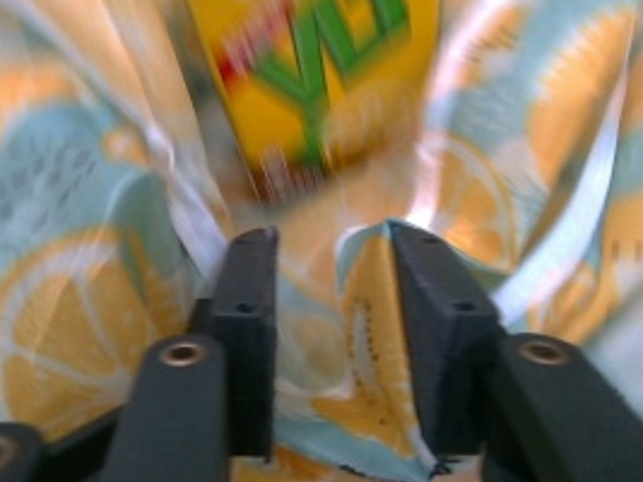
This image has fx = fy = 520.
3D distance between the surface at (x=343, y=49) and the surface at (x=615, y=234): 86 millimeters.
the surface at (x=83, y=259) z distance from camera: 86 millimeters.
the surface at (x=167, y=379) or the surface at (x=138, y=112) in front: The surface at (x=167, y=379).
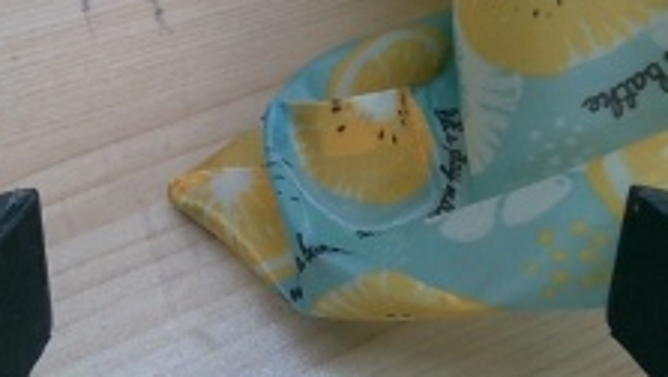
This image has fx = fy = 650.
3D distance between the surface at (x=13, y=184) and the surface at (x=232, y=195): 60 millimeters.
the surface at (x=588, y=345) z distance from camera: 148 millimeters.
the surface at (x=633, y=249) or the surface at (x=13, y=184) in front: The surface at (x=633, y=249).
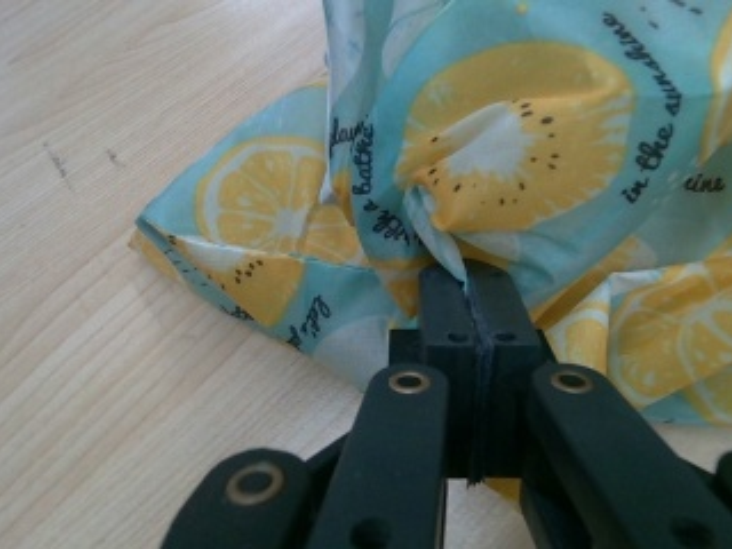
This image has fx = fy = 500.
3D distance between the surface at (x=360, y=223) and the surface at (x=415, y=433): 56 millimeters.
the surface at (x=120, y=76) z distance from camera: 251 millimeters.
the surface at (x=415, y=433) or the surface at (x=559, y=28) in front: The surface at (x=415, y=433).
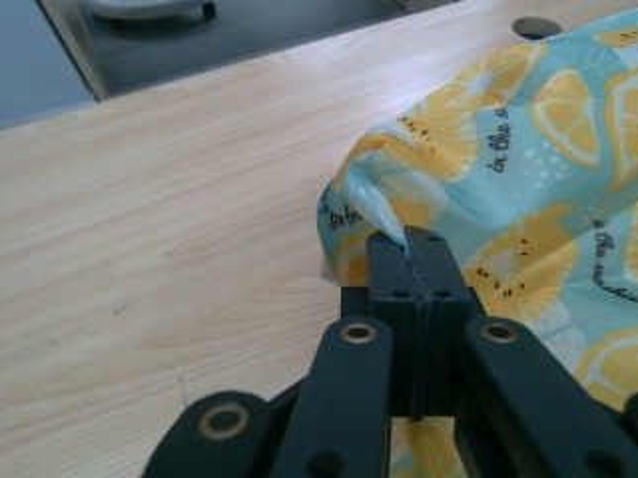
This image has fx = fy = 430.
3D distance between the surface at (x=216, y=363) and the surface at (x=4, y=136): 270 millimeters.
the surface at (x=116, y=32) z distance from camera: 1631 millimeters.
the surface at (x=248, y=64) or the surface at (x=42, y=168) in front: The surface at (x=42, y=168).
